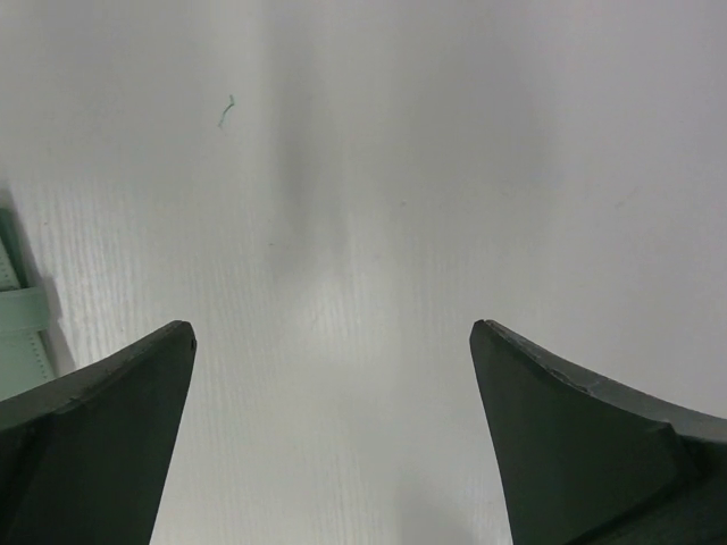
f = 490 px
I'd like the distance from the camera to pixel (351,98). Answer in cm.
Roughly 26.0cm.
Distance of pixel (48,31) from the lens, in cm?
Roughly 22.2cm.
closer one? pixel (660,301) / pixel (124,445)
Pixel (124,445).
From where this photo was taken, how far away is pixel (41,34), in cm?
Roughly 22.2cm.
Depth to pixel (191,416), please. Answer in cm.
Roughly 27.1cm.
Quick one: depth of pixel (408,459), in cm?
Roughly 30.8cm.
